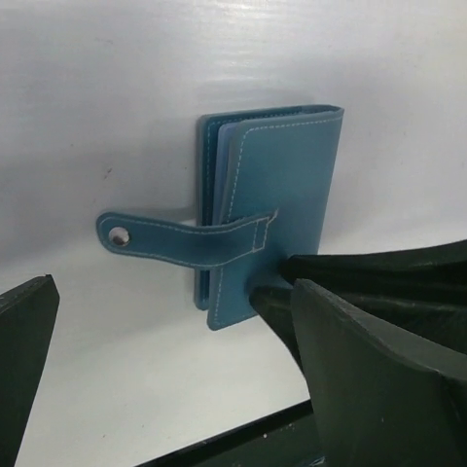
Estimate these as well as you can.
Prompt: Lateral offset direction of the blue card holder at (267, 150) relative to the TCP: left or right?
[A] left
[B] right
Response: [B] right

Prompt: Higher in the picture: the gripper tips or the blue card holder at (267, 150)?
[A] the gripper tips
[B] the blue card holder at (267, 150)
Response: [B] the blue card holder at (267, 150)

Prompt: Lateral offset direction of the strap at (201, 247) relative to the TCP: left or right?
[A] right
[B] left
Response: [A] right

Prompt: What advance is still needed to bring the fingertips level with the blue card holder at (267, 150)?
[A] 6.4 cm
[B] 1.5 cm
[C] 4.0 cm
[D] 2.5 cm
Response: [A] 6.4 cm

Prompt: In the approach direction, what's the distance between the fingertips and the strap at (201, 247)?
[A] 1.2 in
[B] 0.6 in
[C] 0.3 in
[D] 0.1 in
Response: [A] 1.2 in

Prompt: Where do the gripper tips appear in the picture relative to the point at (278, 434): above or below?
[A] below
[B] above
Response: [B] above

